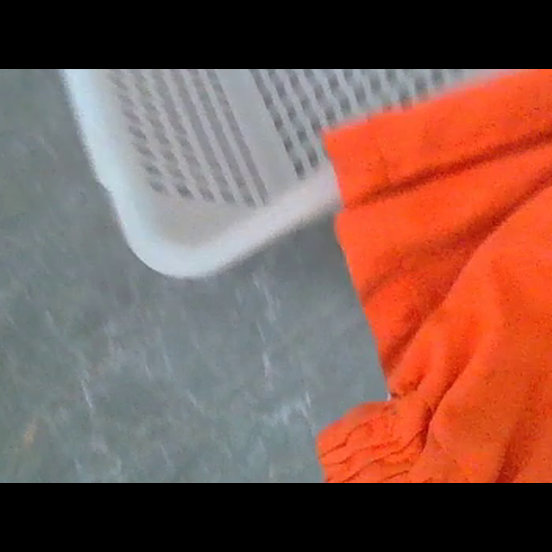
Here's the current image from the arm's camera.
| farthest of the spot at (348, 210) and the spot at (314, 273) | spot at (314, 273) |
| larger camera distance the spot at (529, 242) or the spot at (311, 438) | spot at (311, 438) |
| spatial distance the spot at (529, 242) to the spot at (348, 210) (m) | 0.056 |
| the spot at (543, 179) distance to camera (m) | 0.185 |
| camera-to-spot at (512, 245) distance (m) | 0.173 |
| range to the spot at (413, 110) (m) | 0.182 |
